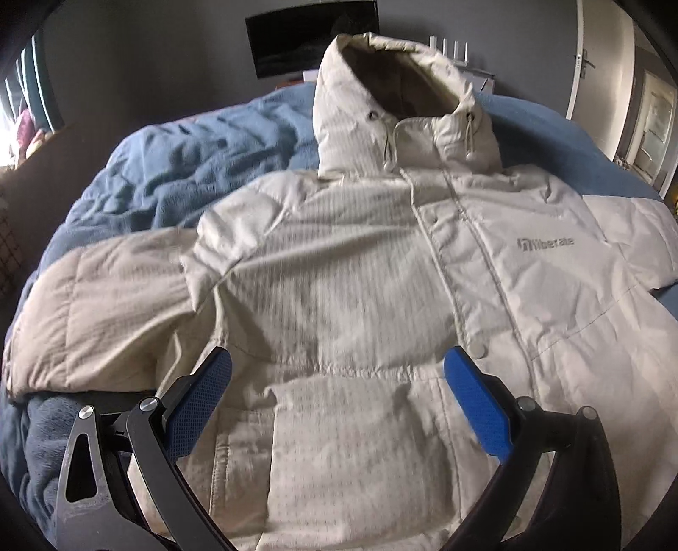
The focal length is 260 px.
[INFO] direct distance the blue blanket at column 170, row 161–the large cream hooded puffer jacket at column 339, row 263: 40.8cm.
[INFO] direct distance the point at column 259, row 101–the point at column 529, row 174: 59.3cm.
[INFO] direct distance the point at column 176, row 310–the point at column 509, row 104: 75.5cm.
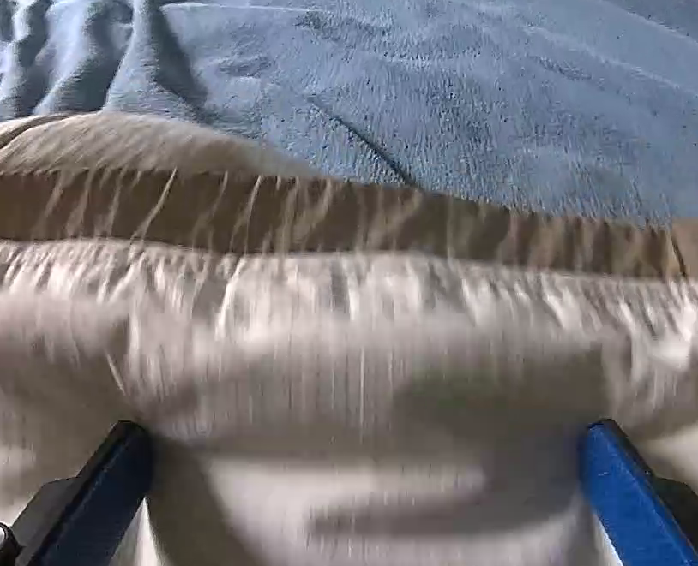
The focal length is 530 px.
[INFO] direct distance the blue blanket at column 500, row 66–the point at column 57, row 219: 27.5cm.
[INFO] direct distance the point at column 9, row 361–the point at column 472, row 4: 35.0cm.
[INFO] direct distance the point at column 159, row 100–the point at column 602, row 140: 27.9cm.
